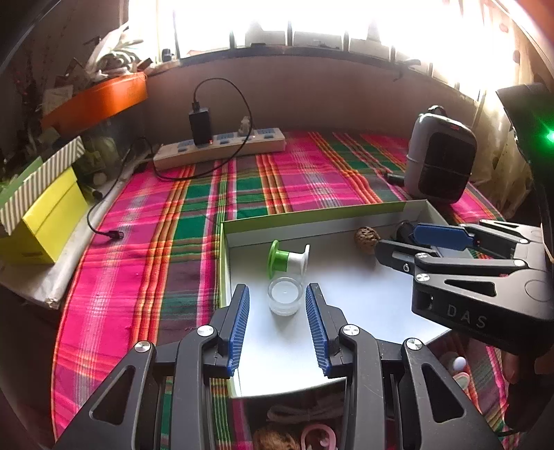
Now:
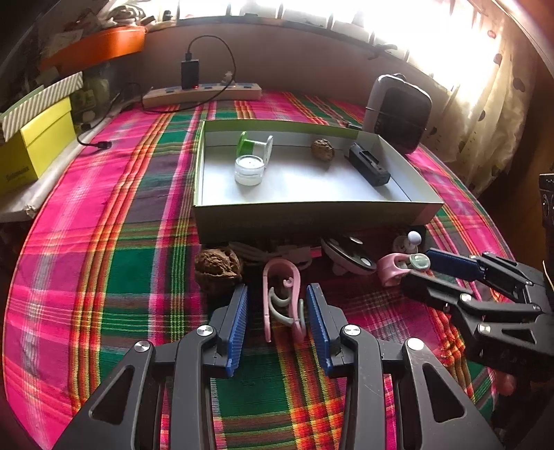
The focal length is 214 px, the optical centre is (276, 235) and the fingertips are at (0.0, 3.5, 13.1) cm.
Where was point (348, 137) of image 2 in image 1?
[394, 210]
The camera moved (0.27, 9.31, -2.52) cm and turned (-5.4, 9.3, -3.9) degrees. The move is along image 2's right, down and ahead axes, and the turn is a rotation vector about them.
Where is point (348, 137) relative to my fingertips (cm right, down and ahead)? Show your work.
Match in image 1: (394, 210)
Lens distortion: too large to triangulate
Depth ~ 25.8 cm
Right of the camera ~ 9.8 cm
Down from the camera ~ -13.4 cm
From the fingertips = (right, down, depth) - fingertips = (9.8, -13.4, 25.8) - (0.0, 3.5, 13.1) = (9.8, -16.9, 12.7) cm
Between the fingers? no
